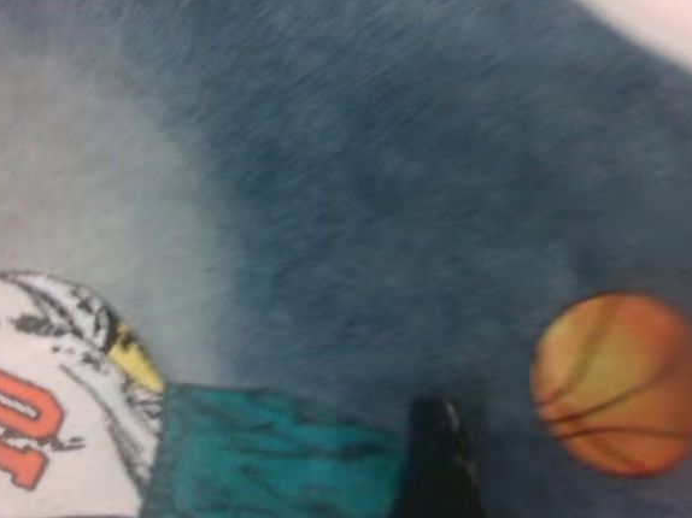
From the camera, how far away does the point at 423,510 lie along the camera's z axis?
9.0 cm

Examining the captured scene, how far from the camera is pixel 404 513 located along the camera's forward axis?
0.089 meters

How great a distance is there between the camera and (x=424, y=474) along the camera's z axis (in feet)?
0.324

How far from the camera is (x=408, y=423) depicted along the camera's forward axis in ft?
0.392

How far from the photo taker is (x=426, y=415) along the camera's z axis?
0.117 meters

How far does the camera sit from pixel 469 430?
0.396 feet
